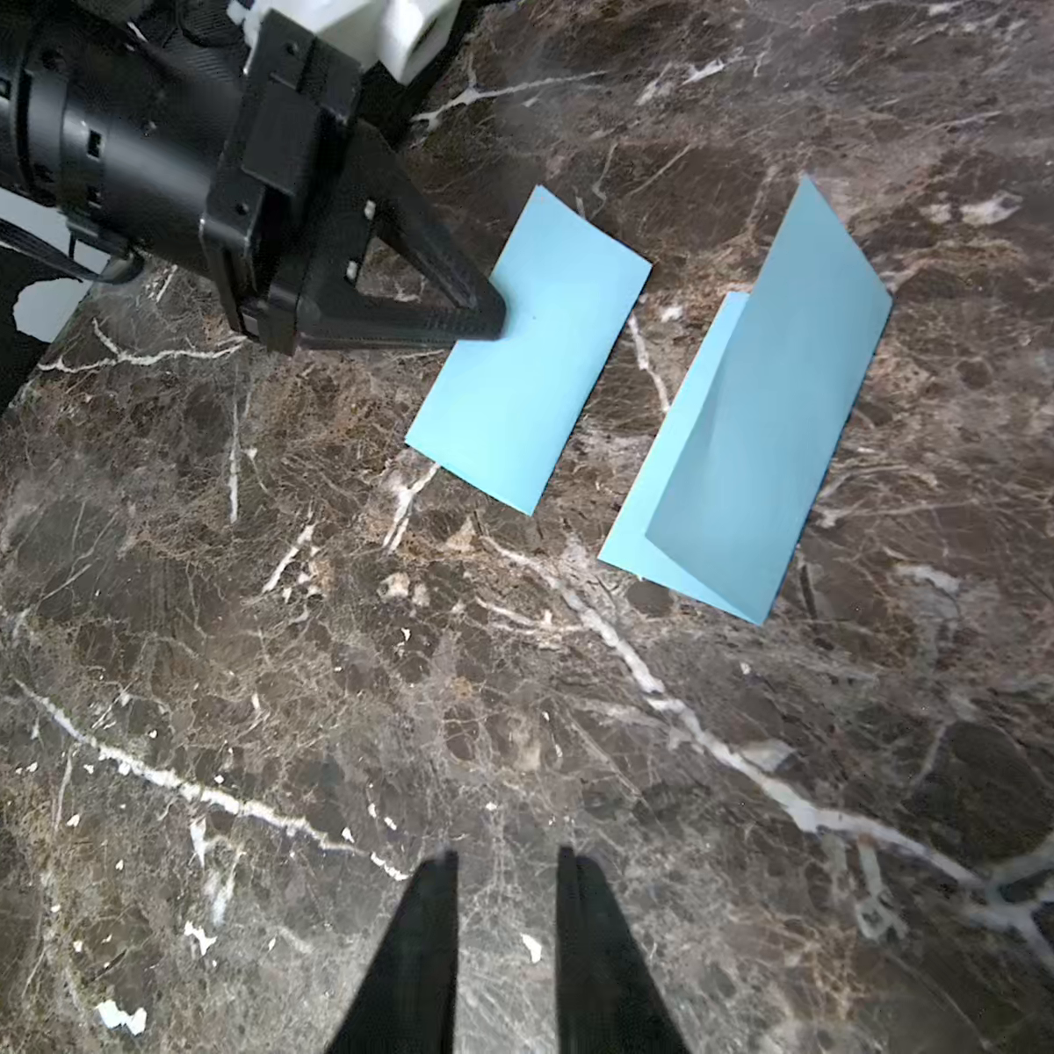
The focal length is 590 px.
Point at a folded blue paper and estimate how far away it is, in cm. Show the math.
Pixel: (530, 364)
Edge pixels: (465, 480), (596, 228)
Apparent size = √((596 - 465)² + (480 - 228)²) = 284 px
True size ≈ 11.4 cm
Depth = focal length · true size / apparent size = 590 · 11.4 / 284 = 23.7 cm
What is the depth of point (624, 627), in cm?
21.1
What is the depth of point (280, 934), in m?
0.223
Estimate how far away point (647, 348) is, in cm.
25.1
